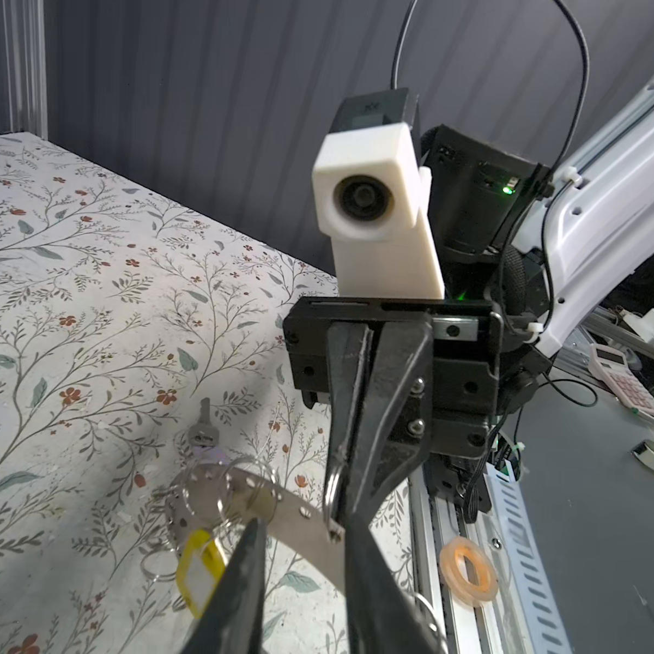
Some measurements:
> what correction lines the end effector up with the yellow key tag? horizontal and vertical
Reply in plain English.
You'd go 3.1 cm to the left and 2.6 cm down.
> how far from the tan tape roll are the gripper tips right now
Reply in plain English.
About 29.2 cm straight-line.
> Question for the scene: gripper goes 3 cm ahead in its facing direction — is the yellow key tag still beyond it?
no
